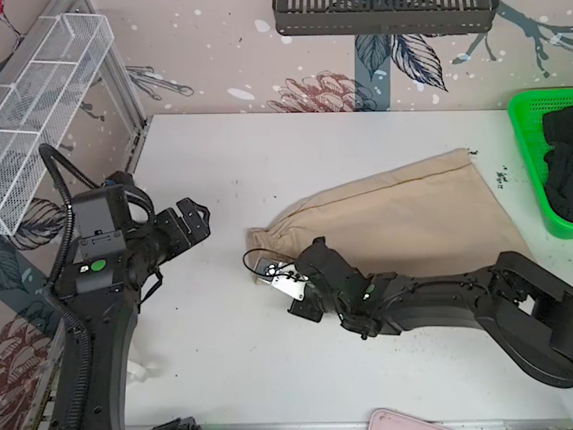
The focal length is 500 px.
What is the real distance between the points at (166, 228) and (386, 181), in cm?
50.9
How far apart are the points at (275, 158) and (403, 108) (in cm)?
34.4
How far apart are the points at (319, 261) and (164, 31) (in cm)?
66.5
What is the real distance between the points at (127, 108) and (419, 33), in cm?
70.8
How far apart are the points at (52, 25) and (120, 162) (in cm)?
40.0
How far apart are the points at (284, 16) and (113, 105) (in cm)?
52.5
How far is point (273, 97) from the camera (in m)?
1.234
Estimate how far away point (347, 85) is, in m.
1.214
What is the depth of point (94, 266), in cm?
55.8
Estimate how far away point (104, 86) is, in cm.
113.8
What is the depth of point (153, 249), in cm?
68.0
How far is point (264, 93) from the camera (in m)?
1.219
